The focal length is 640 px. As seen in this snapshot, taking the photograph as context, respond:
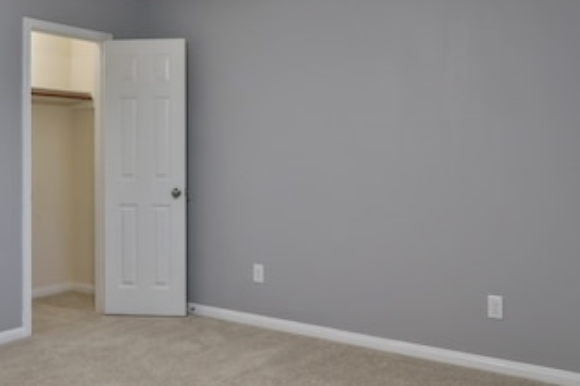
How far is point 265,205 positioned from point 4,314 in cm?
175

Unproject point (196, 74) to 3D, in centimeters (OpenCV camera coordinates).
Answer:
(-67, -86, 457)

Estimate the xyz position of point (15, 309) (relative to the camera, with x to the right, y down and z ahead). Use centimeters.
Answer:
(-171, 72, 404)

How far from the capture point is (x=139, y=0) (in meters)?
4.80

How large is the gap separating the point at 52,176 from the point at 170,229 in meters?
1.42

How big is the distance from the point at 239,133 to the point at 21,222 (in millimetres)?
1511

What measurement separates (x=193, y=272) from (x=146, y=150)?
94 centimetres

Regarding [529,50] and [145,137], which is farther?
[145,137]

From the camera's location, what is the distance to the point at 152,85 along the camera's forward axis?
4517 mm

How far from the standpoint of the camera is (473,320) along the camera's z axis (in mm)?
3540

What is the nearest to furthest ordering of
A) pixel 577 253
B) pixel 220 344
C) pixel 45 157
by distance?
pixel 577 253
pixel 220 344
pixel 45 157

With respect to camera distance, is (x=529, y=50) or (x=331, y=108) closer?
(x=529, y=50)

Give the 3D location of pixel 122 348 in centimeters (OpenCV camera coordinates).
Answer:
(-99, 91, 384)

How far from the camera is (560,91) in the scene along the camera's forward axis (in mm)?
3199

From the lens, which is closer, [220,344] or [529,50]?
[529,50]

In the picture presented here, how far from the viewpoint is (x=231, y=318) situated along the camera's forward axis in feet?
14.7

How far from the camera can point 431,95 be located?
3.60 m

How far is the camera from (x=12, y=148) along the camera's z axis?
13.0 feet

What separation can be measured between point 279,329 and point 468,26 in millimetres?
2224

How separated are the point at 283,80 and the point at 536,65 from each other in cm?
160

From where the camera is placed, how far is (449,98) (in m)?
3.54

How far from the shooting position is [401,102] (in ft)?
12.1

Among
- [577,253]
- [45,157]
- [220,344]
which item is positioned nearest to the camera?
[577,253]
